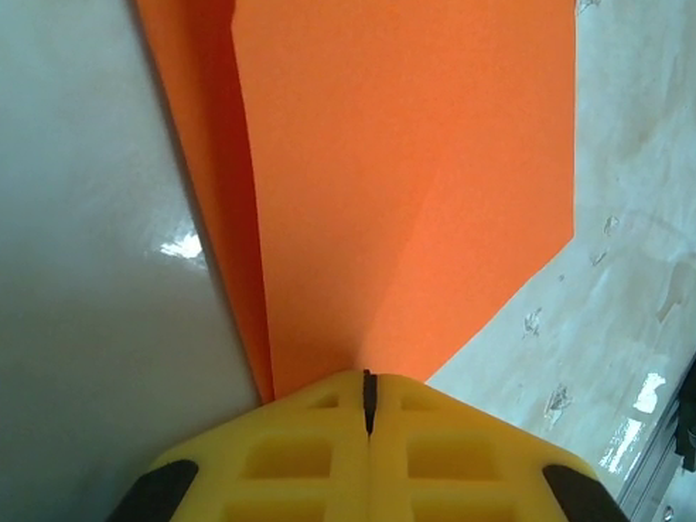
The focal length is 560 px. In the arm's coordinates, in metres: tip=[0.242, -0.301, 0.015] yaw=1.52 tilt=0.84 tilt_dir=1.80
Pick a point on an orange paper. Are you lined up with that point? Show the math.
Orange paper: at (398, 103)
Where the gripper would land if lowered straight down: (356, 396)
Error right in the image ≈ 0.007 m
Error up in the image ≈ 0.049 m
Image right, in the arm's axes = (cos(yaw), sin(yaw)) = (cos(1.52), sin(1.52)) = (0.051, 0.999)
Image up, in the arm's axes = (-sin(yaw), cos(yaw)) = (-0.999, 0.051)
Move = error right · image right + error up · image up = 0.007 · (0.051, 0.999) + 0.049 · (-0.999, 0.051) = (-0.049, 0.009) m
Goal = tip + move = (0.242, -0.301) + (-0.049, 0.009) = (0.193, -0.292) m
Length of the move = √((-0.049)² + 0.009²) = 0.050 m
Lined up (within 0.02 m)? 0.050 ≥ 0.02, so no
